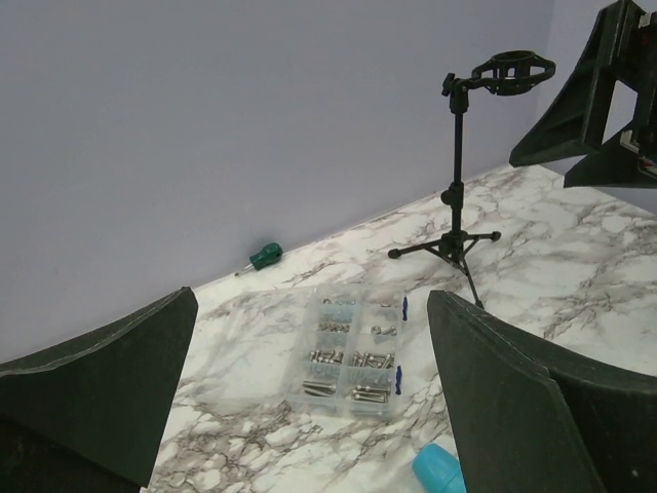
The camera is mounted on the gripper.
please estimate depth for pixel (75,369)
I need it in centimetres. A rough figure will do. 8 cm
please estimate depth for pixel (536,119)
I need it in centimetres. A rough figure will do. 89 cm
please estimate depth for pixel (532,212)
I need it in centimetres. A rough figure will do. 75 cm
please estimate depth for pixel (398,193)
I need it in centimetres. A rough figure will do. 83 cm
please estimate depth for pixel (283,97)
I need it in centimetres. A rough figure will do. 63 cm
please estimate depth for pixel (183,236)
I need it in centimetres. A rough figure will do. 67 cm
